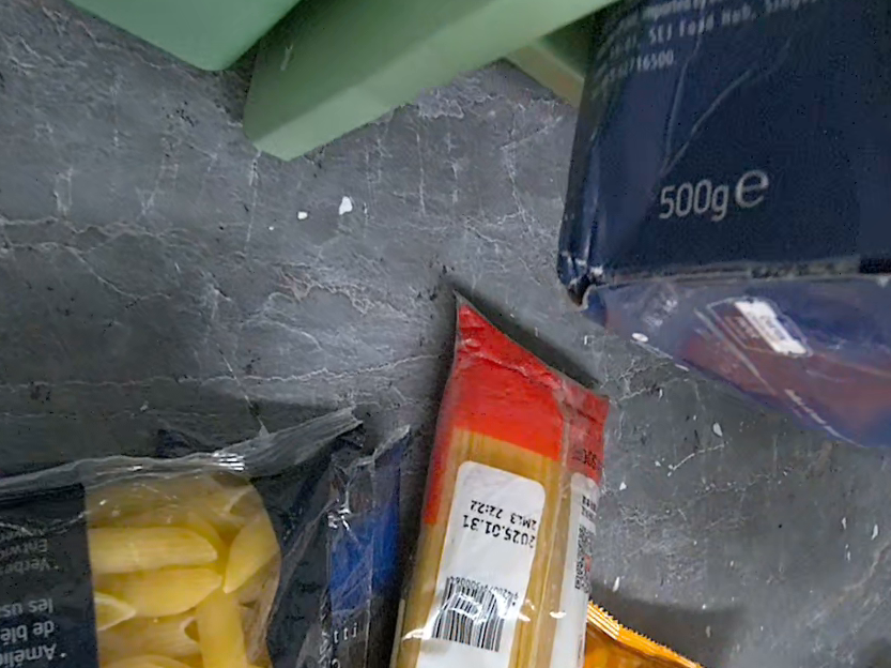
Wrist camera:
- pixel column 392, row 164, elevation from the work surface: 0.0cm
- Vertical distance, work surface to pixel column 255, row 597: 8.0cm
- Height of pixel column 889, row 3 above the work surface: 18.6cm
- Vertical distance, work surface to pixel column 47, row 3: 0.0cm
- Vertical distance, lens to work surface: 23.2cm
